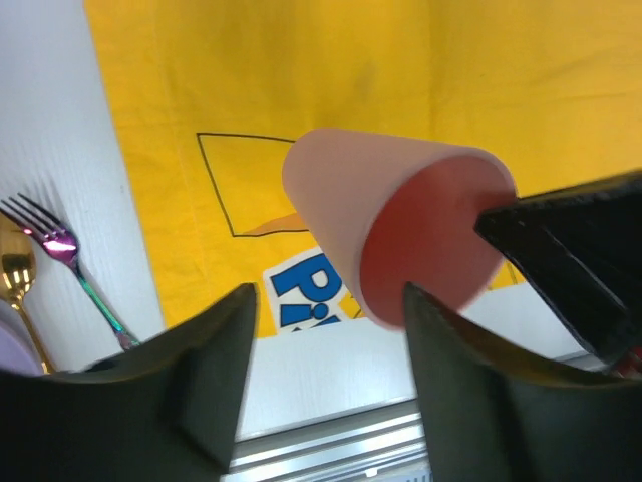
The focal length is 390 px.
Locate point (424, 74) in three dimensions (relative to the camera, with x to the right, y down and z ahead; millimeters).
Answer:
(87, -147, 343)

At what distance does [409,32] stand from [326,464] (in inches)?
18.31

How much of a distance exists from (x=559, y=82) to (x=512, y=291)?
8.81 inches

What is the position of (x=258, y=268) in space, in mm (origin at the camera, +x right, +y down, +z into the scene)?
(-62, 25, 361)

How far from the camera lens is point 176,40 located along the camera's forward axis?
0.29m

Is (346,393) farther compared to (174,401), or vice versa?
(346,393)

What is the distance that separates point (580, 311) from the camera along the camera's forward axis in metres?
0.15

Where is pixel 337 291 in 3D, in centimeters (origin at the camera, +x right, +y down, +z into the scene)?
(1.1, 5.0, 38.9)

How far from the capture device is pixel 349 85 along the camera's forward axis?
0.33 m

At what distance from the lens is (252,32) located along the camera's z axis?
29.9cm

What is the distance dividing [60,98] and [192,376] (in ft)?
0.97

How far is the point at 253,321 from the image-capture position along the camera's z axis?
0.460ft

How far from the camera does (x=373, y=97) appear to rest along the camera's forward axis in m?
0.34

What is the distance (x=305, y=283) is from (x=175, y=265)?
0.12 m

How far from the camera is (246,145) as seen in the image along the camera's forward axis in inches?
12.75

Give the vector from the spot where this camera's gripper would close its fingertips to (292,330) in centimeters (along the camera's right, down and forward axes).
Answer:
(-3.4, 6.9, 24.0)

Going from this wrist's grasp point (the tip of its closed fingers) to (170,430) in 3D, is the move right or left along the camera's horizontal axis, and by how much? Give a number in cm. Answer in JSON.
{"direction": "left", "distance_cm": 2.9}

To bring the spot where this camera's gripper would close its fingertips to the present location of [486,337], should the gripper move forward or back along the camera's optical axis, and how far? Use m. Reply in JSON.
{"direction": "back", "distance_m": 0.059}

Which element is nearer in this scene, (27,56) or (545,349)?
(27,56)

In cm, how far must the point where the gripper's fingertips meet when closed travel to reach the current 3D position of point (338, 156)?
8.1

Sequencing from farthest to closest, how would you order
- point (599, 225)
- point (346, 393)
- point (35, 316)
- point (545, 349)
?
point (545, 349) > point (346, 393) > point (35, 316) > point (599, 225)

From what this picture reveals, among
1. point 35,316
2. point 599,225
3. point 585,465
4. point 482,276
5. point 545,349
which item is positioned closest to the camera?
point 585,465

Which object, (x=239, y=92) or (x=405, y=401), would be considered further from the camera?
(x=405, y=401)

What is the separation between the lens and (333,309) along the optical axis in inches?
15.54

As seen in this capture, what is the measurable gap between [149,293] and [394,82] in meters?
0.28

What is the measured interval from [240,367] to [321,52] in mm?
276

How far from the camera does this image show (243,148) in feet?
1.06
